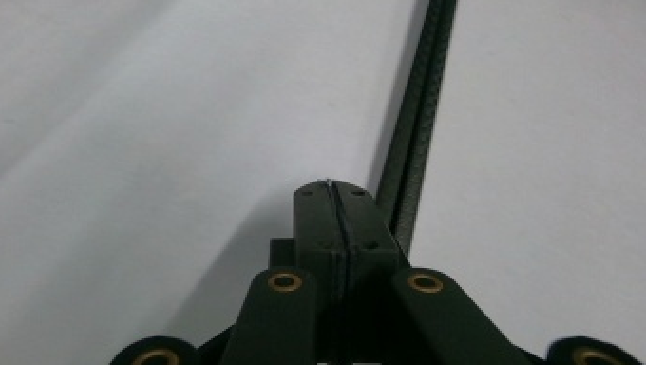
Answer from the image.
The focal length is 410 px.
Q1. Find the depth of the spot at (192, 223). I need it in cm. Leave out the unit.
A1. 10.7

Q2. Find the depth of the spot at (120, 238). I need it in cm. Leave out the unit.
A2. 10.0

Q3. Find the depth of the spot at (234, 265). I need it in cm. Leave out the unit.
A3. 10.5

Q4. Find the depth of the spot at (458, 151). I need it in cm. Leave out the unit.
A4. 13.8

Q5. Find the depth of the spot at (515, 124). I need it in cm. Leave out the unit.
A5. 14.9

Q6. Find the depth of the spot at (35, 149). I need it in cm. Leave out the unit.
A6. 10.5

